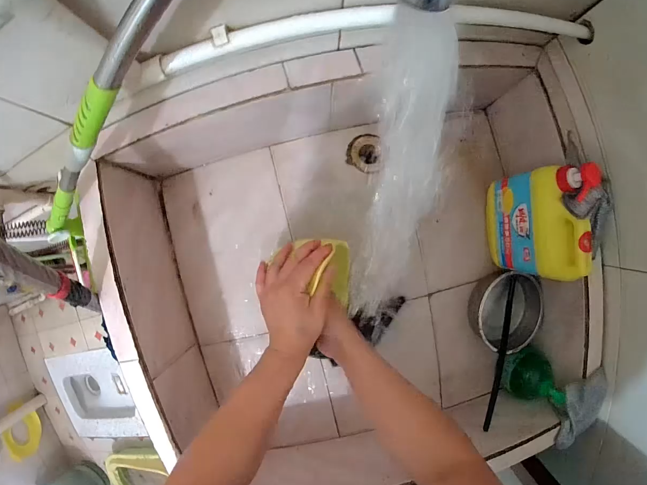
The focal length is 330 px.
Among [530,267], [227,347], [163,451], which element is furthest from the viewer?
[227,347]

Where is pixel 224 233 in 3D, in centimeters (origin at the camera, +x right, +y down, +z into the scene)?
(-15.9, -1.7, 51.7)

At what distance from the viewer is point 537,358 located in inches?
18.00

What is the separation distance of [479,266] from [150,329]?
0.529m

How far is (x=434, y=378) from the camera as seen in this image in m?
0.527

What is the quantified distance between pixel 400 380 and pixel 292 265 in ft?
0.609

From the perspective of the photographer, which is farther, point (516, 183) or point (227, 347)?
point (227, 347)

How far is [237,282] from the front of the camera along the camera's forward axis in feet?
1.701

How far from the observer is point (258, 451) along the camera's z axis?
28.5cm

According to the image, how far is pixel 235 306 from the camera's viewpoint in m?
0.519

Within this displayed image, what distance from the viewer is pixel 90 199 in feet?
1.109

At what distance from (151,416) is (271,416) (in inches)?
6.86

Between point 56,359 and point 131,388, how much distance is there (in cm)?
111.8

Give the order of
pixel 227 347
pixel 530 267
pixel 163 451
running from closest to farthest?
pixel 163 451 → pixel 530 267 → pixel 227 347

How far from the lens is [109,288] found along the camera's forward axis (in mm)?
339

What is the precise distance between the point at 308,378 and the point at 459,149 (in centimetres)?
47.5

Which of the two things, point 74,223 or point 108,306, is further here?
point 74,223

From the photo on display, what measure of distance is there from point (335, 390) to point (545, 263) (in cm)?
39.0

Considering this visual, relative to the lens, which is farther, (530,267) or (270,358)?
(530,267)

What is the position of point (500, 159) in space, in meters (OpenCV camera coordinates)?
(0.324, -0.157, 0.525)

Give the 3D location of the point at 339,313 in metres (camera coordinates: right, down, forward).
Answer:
(0.020, 0.086, 0.392)

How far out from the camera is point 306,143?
1.711 feet

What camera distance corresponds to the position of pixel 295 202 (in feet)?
1.717
